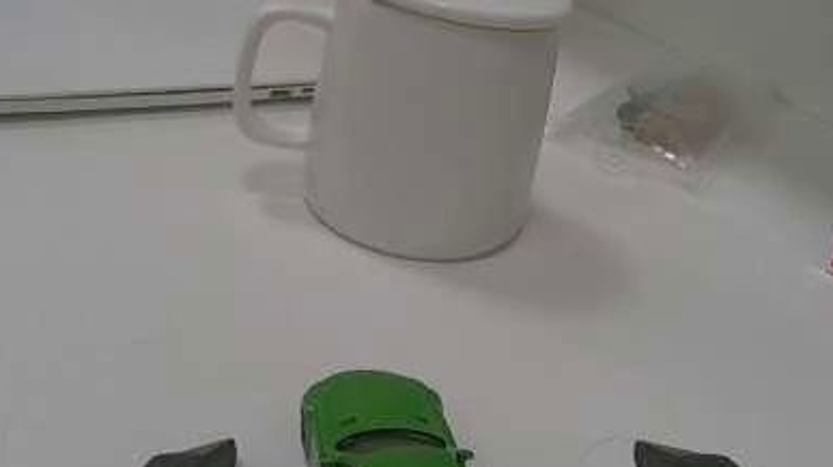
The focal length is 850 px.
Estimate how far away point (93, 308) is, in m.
0.261
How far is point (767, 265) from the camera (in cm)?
36.2
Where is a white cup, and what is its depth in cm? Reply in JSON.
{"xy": [442, 41], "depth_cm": 27.9}
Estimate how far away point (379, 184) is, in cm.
30.6
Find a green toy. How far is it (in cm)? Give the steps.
Pixel: (386, 457)
Edge pixels: (304, 450), (466, 450)
Size in the image = 466 - 304 = 162 px
Real size ~ 3.9 cm
Distance = focal length * real size / size in the image = 850 * 3.9 / 162 = 20.5 cm
